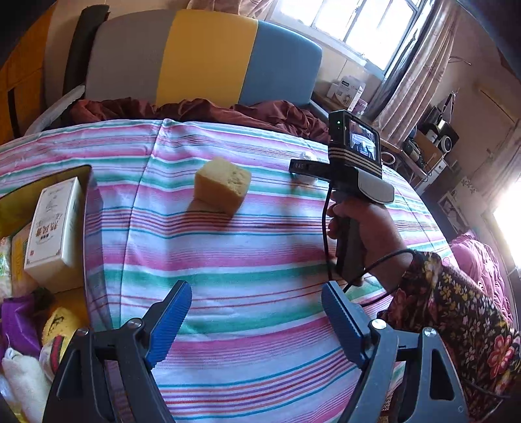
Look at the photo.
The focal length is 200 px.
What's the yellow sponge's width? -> 61 mm
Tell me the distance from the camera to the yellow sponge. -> 215 mm
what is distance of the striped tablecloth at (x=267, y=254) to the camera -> 221 mm
